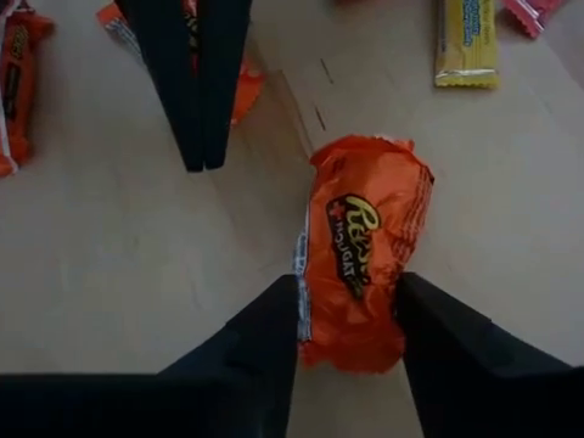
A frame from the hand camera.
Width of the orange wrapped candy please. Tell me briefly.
Approximately 3.1cm.
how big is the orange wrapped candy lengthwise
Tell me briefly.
Probably 6.8cm.
